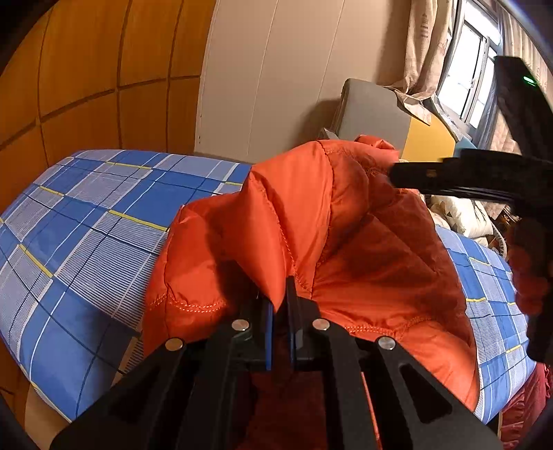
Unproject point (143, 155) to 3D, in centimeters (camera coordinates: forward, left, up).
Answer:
(44.1, 33.8, 19.5)

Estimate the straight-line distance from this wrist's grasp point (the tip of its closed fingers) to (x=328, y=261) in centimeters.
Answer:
4.5

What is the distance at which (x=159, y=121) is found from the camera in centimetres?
92.7

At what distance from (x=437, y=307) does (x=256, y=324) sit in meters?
0.127

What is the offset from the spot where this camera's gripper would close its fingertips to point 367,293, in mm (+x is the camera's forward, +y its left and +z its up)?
(1, -62, -6)

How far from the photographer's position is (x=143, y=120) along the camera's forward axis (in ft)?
2.601

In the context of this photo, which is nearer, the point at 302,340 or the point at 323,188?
the point at 302,340

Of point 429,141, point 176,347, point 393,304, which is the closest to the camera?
point 176,347

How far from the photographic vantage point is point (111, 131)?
0.613m

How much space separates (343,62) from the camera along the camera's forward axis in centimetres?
95.3

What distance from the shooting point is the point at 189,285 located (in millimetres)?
111

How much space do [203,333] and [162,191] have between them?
33.2cm

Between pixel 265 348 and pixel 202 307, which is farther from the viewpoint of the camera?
pixel 202 307

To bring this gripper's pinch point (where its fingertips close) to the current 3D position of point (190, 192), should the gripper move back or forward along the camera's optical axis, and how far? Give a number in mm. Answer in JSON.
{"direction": "forward", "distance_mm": 227}

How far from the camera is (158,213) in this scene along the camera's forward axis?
30.6 centimetres

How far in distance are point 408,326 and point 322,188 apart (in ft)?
0.358

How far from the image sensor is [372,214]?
154 millimetres

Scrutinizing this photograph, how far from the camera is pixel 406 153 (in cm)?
95.4

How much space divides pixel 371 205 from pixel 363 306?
7.7 cm

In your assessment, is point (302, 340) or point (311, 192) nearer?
point (302, 340)

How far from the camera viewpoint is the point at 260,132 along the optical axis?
1356 millimetres

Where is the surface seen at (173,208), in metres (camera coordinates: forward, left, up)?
(0.321, 0.168, 0.039)

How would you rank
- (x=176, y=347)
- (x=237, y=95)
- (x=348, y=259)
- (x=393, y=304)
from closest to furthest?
(x=176, y=347), (x=393, y=304), (x=348, y=259), (x=237, y=95)

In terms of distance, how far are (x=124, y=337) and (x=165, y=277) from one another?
0.441 ft

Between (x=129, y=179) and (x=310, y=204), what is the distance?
0.413 m

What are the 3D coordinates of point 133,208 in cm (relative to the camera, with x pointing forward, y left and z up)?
(30.2, 24.1, 4.0)

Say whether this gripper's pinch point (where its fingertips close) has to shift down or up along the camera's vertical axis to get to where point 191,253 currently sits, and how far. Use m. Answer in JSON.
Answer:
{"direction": "up", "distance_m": 0.022}
